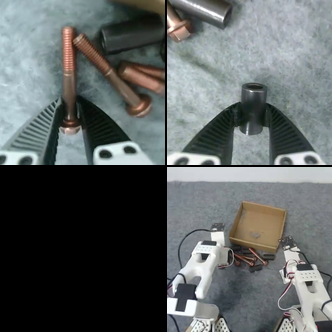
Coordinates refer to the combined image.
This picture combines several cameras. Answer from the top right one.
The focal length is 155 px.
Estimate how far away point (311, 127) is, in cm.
13.7
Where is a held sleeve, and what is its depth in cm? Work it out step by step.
Pixel: (254, 96)
Endpoints: (252, 134), (254, 82)
Span in the image = √((254 − 252)² + (134 − 82)²) = 52 px
Real span ≈ 3.9 cm
Distance = focal length × real span ÷ span in the image = 155 × 3.9 ÷ 52 = 11.6 cm
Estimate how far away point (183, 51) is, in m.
0.118
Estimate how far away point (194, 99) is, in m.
0.125
